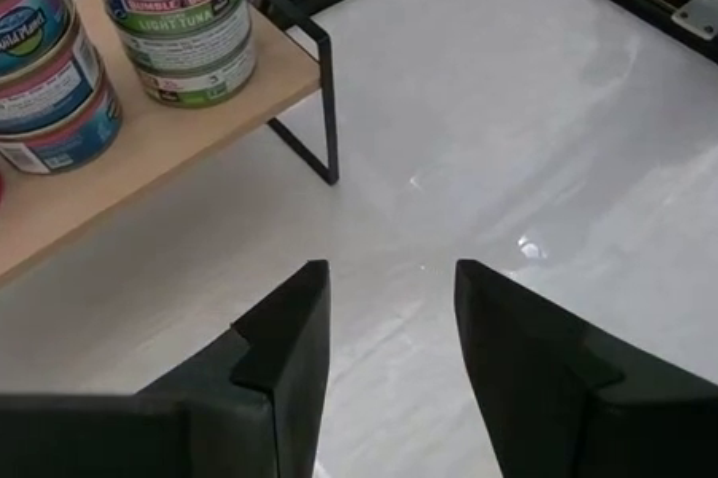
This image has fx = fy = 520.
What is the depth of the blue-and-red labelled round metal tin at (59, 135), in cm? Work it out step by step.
True size ≈ 7.1 cm
Edges: (8, 160), (120, 107)
Size in pixels = sqrt((120 - 8)^2 + (160 - 107)^2) = 124 px
Distance from the camera = focal length * true size / size in pixels = 520 * 7.1 / 124 = 29.8 cm
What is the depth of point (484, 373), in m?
0.087
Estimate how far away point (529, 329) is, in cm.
7.2
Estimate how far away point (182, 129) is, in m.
0.338
